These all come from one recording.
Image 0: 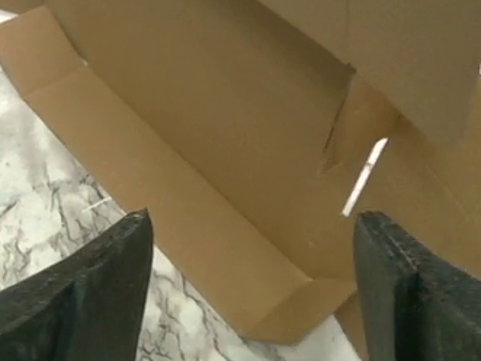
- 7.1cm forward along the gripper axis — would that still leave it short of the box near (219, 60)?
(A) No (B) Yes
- (B)
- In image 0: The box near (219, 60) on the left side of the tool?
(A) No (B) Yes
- (B)
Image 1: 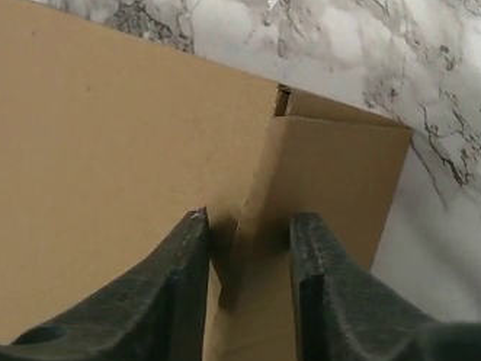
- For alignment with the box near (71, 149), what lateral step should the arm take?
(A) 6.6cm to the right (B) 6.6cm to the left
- (B)
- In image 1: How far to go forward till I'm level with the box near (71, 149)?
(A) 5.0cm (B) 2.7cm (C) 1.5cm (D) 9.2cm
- (A)
